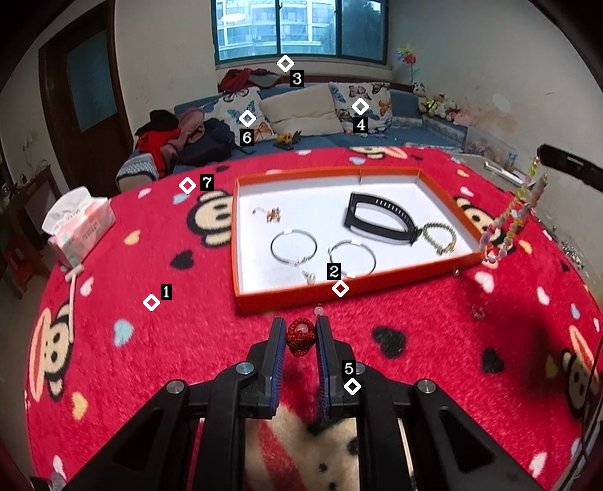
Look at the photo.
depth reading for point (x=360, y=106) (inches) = 59.8
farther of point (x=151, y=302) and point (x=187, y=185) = point (x=187, y=185)
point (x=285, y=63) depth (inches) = 67.3
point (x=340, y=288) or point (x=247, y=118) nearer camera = point (x=340, y=288)
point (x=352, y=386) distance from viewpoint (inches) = 2.9
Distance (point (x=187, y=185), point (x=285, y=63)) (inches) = 91.4
